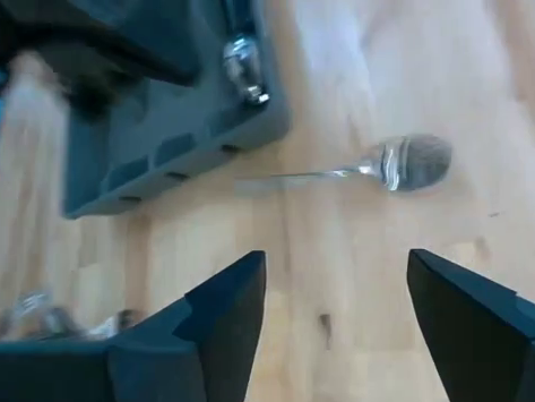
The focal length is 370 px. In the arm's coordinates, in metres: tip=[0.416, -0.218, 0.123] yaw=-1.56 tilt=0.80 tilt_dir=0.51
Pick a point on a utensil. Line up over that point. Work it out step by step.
Utensil: pixel (242, 58)
Where the gripper would land: (421, 297)
Gap right in the picture ≈ -0.124 m
Gap up in the picture ≈ 0.198 m
Picture right, in the arm's axes = (cos(yaw), sin(yaw)) = (cos(-1.56), sin(-1.56)) = (0.011, -1.000)
Picture up, in the arm's axes = (-sin(yaw), cos(yaw)) = (1.000, 0.011)
Move = gap right × picture right + gap up × picture up = -0.124 × (0.011, -1.000) + 0.198 × (1.000, 0.011) = (0.197, 0.126) m
Target = tip + move = (0.416, -0.218) + (0.197, 0.126) = (0.613, -0.092) m
Length of the move = √(0.197² + 0.126²) = 0.234 m
Lined up already (within 0.02 m)? 0.234 ≥ 0.02, so no
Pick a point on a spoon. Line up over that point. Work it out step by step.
Spoon: pixel (408, 160)
Where the gripper would land: (421, 297)
Gap right in the picture ≈ 0.001 m
Gap up in the picture ≈ 0.089 m
Picture right, in the arm's axes = (cos(yaw), sin(yaw)) = (cos(-1.56), sin(-1.56)) = (0.011, -1.000)
Picture up, in the arm's axes = (-sin(yaw), cos(yaw)) = (1.000, 0.011)
Move = gap right × picture right + gap up × picture up = 0.001 × (0.011, -1.000) + 0.089 × (1.000, 0.011) = (0.089, 0.000) m
Target = tip + move = (0.416, -0.218) + (0.089, 0.000) = (0.505, -0.218) m
Length of the move = √(0.089² + 0.000²) = 0.089 m
Lined up already (within 0.02 m)? 0.089 ≥ 0.02, so no
